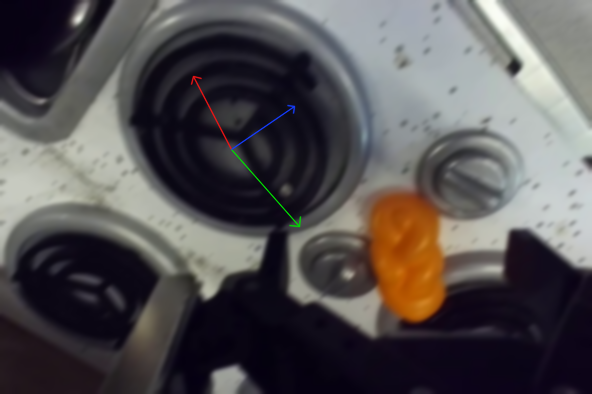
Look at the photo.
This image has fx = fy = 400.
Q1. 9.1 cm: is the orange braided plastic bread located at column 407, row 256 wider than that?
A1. no

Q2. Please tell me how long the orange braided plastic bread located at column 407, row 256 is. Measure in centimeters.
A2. 7.5 cm

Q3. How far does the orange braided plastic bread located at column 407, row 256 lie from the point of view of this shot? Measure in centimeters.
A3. 21.4 cm

